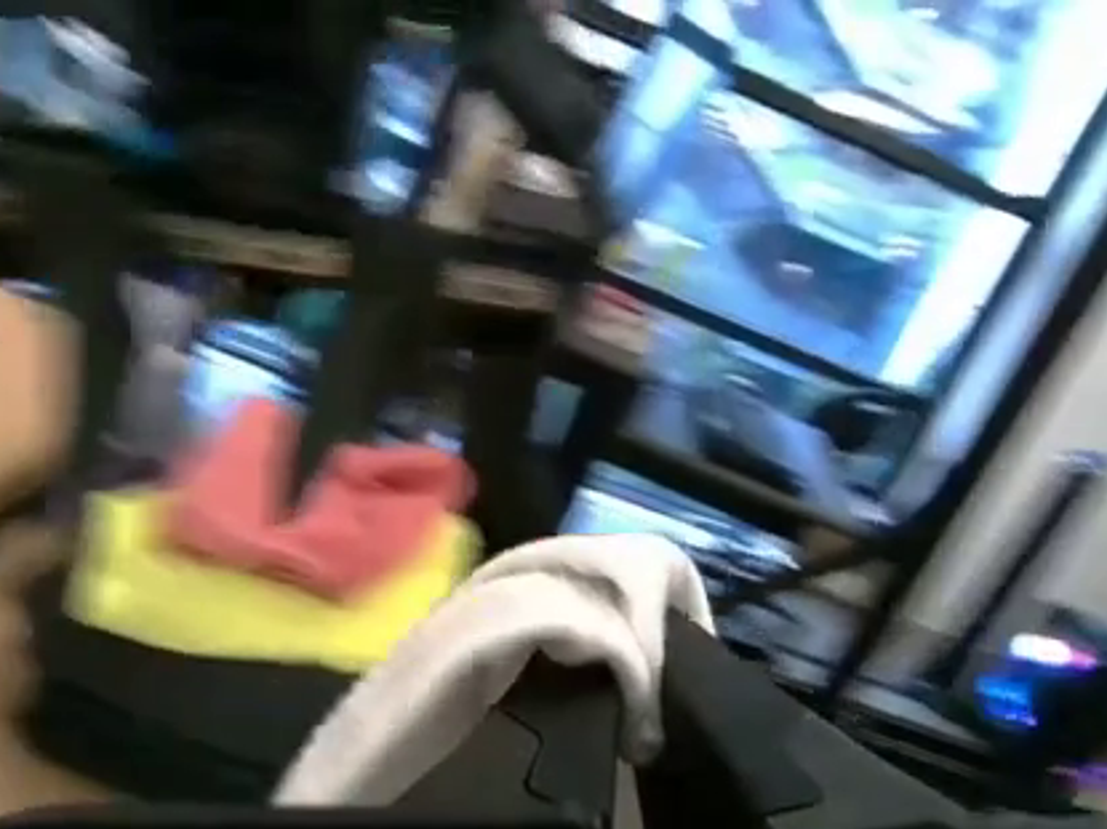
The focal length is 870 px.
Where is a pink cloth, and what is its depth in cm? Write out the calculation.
Location: (382, 494)
Opposite edges: (180, 464), (429, 537)
Apparent size = √((429 - 180)² + (537 - 464)²) = 259 px
Real size ≈ 14.6 cm
Depth = focal length × real size / apparent size = 870 × 14.6 / 259 = 49.0 cm
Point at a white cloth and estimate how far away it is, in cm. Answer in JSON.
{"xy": [572, 598], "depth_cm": 9.2}
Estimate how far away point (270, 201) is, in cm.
23.0
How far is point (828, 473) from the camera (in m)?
1.29
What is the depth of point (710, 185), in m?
3.26
